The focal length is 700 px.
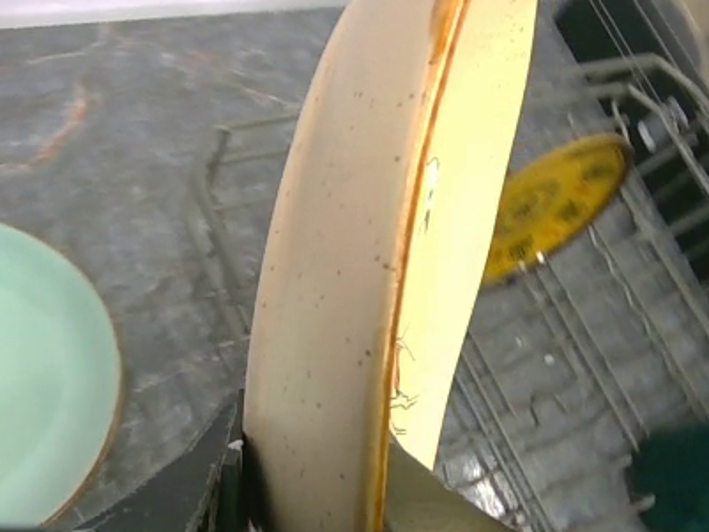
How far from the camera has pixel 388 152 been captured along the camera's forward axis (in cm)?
8.6

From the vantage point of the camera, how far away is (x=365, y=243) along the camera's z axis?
0.085 metres

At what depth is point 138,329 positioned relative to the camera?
415mm

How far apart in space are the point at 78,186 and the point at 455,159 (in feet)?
1.007

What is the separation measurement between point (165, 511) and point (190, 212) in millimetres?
401

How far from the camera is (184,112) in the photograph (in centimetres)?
50.6

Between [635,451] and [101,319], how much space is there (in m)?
0.385

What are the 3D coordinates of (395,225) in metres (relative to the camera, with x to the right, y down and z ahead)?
(0.005, -0.005, 0.080)

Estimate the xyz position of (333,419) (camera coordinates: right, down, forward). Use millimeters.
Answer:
(-3, 20, 88)

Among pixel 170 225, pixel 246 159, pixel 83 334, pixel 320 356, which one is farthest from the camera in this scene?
pixel 246 159

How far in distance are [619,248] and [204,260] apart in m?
0.361

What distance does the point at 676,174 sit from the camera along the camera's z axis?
24.80 inches

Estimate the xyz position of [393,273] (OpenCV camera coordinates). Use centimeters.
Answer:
(0.4, 0.1, 7.9)

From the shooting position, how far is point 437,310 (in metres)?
0.229

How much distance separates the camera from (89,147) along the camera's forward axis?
0.462 metres

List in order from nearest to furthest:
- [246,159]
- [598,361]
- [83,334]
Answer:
[83,334]
[246,159]
[598,361]

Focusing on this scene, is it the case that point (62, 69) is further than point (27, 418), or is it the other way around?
point (62, 69)

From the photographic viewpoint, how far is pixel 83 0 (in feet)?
1.695

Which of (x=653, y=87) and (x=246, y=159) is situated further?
(x=653, y=87)

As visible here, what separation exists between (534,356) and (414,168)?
18.23 inches

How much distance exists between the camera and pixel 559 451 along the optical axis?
0.489 meters

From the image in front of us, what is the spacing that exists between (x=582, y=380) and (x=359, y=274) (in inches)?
18.93
